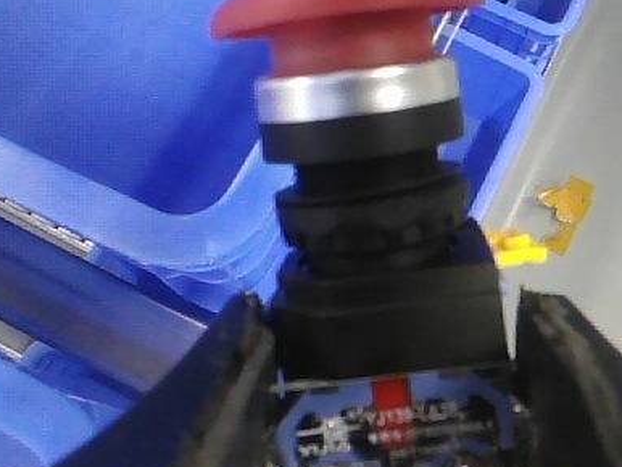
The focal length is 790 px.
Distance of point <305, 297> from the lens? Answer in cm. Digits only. 11.3
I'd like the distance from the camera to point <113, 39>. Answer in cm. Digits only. 43.1
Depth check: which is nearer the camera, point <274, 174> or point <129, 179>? point <274, 174>
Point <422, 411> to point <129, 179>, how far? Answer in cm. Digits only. 32.2
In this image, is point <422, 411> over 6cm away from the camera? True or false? true
